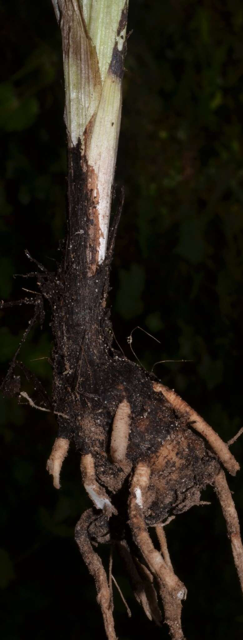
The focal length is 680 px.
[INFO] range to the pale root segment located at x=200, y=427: 6.7 inches
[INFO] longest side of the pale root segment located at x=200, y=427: 1.2 inches
